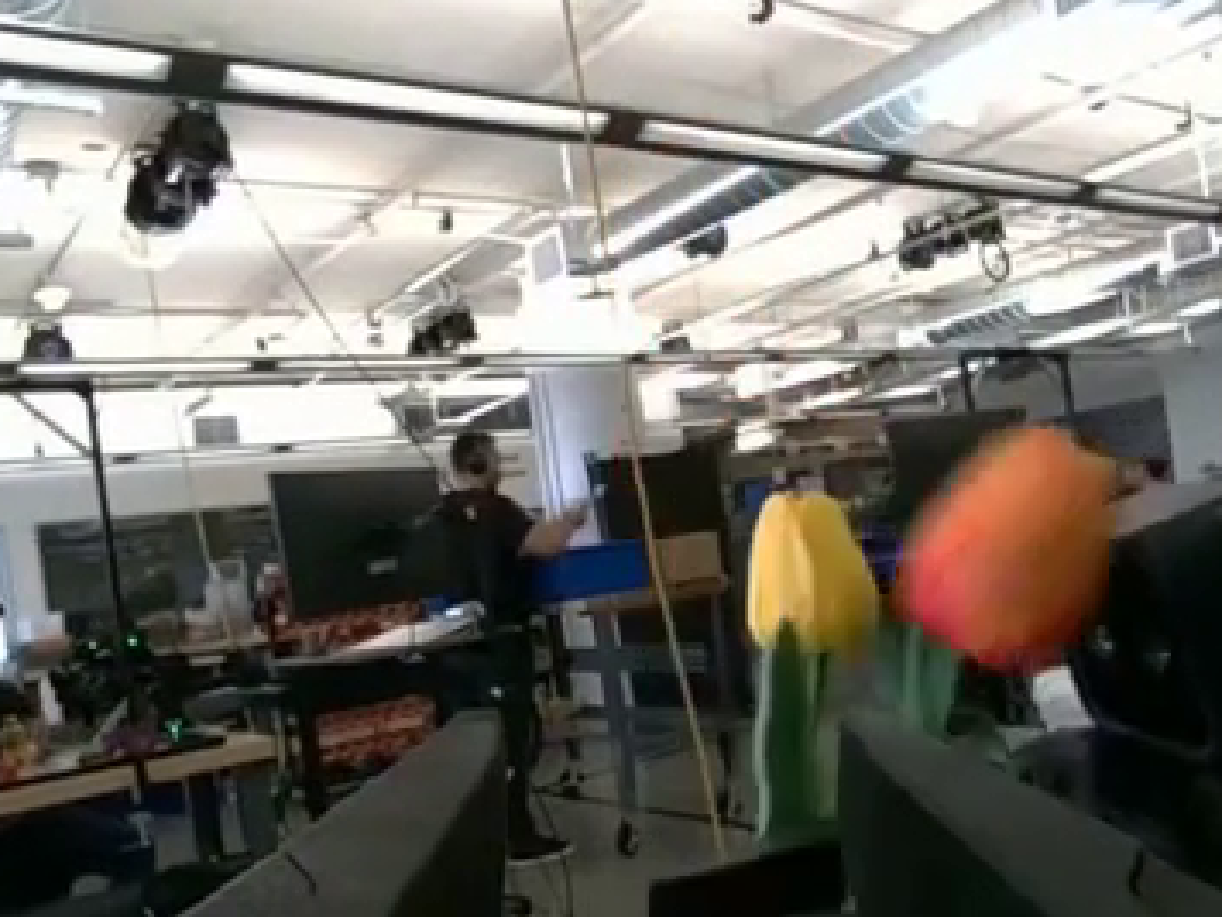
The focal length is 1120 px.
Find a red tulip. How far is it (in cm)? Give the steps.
Position in the image: (1004, 551)
Opposite edges: (955, 644), (1080, 447)
Size in pixels = sqrt((1080 - 955)^2 + (644 - 447)^2) = 233 px
True size: about 4.3 cm
Depth = focal length * true size / size in pixels = 1120 * 4.3 / 233 = 20.7 cm
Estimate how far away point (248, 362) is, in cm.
535.8
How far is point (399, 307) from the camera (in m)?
5.792
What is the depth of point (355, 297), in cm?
574.1
